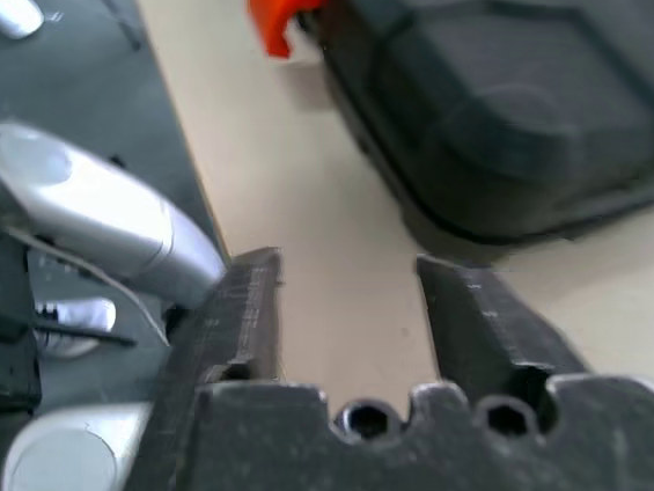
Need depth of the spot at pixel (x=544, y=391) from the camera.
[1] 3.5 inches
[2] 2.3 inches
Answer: 2
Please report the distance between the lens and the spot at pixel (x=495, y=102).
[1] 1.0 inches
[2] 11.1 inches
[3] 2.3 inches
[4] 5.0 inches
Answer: 4
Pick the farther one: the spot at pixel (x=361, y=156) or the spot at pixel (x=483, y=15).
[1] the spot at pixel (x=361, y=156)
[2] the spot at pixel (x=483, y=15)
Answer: 1
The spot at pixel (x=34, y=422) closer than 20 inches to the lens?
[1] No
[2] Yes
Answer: 2
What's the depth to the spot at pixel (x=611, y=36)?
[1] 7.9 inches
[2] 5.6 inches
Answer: 2
